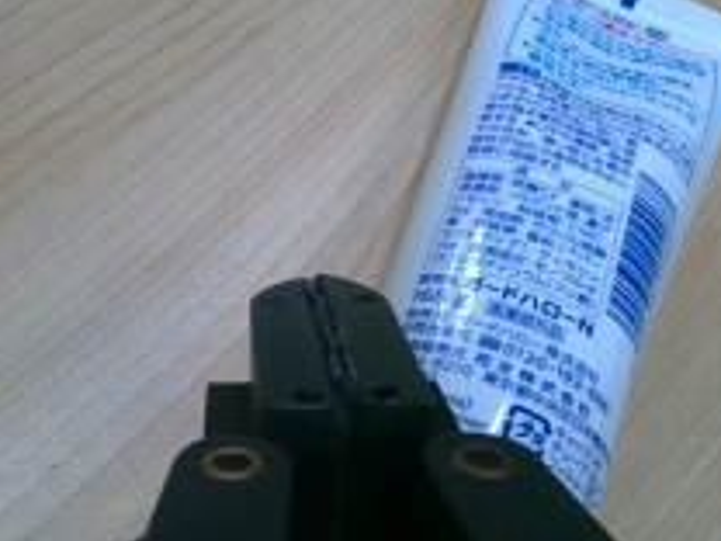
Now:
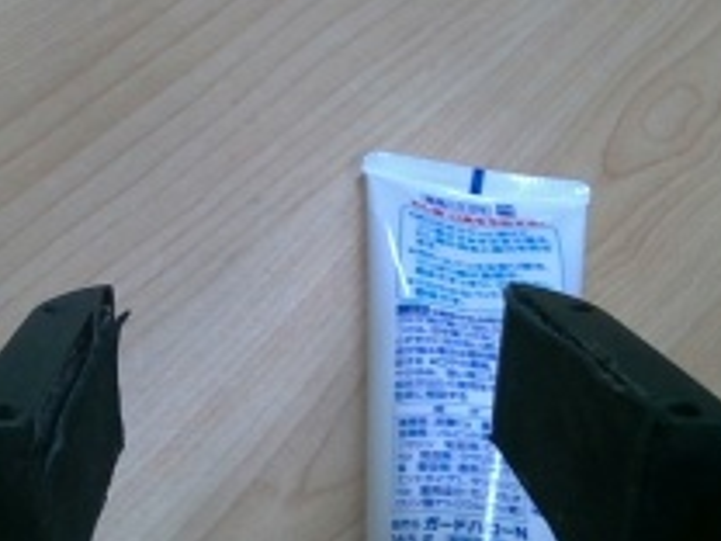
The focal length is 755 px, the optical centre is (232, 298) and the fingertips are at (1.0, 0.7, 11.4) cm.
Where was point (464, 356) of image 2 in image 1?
[570, 130]
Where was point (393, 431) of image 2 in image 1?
[455, 180]
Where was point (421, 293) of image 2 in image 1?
[535, 58]
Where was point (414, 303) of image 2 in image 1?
[523, 63]
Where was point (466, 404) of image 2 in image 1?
[558, 175]
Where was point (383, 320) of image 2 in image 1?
[481, 65]
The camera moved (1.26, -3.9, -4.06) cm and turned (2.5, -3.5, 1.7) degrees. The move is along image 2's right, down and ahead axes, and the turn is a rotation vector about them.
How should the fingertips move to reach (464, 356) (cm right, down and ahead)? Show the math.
In image 1: (570, 130)
Lens distortion: small
With the camera's turn undone = (570, 130) rotated by (-2.5, 3.5, -1.7) degrees = (619, 149)
Shift in y = 149 − 356 = -207 px
Pixels from centre = 149 − 298 = -149 px
Depth = (focal length × move down − pixels from centre × move ahead) ÷ shift = (755 × (-3.9) − (-149) × (-4.06)) ÷ (-207) = (-2944.5 − 604.94) ÷ (-207) = -3549.44 ÷ (-207) = 17.1 cm
Right of the camera = (x − centre x) × depth ÷ focal length = (464 − 232) × 17.1 ÷ 755 = 5.3 cm
Down from the camera = (y − centre y) × depth ÷ focal length = (356 − 298) × 17.1 ÷ 755 = 1.3 cm
Offset = (right, down, depth) − fingertips = (5.3, 1.3, 17.1) − (1.0, 0.7, 11.4) = (4.3, 0.6, 5.7) cm
Is that point where the fingertips would close? no
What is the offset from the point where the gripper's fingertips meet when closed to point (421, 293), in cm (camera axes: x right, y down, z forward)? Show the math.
In image 1: (535, 58)
Lens distortion: small
With the camera's turn undone = (535, 58) rotated by (-2.5, 3.5, -1.7) degrees = (579, 78)
Shift in y = 78 − 293 = -215 px
Pixels from centre = 78 − 298 = -220 px
Depth = (focal length × move down − pixels from centre × move ahead) ÷ shift = (755 × (-3.9) − (-220) × (-4.06)) ÷ (-215) = (-2944.5 − 893.2) ÷ (-215) = -3837.7 ÷ (-215) = 17.8 cm
Right of the camera = (x − centre x) × depth ÷ focal length = (421 − 232) × 17.8 ÷ 755 = 4.5 cm
Down from the camera = (y − centre y) × depth ÷ focal length = (293 − 298) × 17.8 ÷ 755 = -0.1 cm
Offset = (right, down, depth) − fingertips = (4.5, -0.1, 17.8) − (1.0, 0.7, 11.4) = (3.5, -0.8, 6.4) cm
Is that point where the fingertips would close? no
